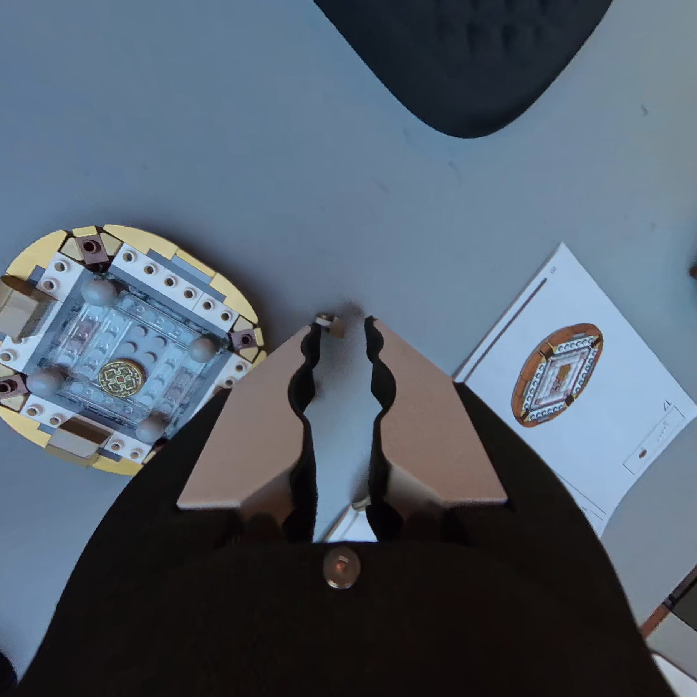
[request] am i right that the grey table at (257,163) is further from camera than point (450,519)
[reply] yes
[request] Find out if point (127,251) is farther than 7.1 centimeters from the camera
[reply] yes
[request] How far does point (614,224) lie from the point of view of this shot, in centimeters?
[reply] The depth is 18.0 centimeters.
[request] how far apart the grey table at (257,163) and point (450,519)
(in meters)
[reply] Best guess: 0.150 meters.
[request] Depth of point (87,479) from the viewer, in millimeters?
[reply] The camera is 149 millimeters from point (87,479).
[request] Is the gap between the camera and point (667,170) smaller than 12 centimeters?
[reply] no
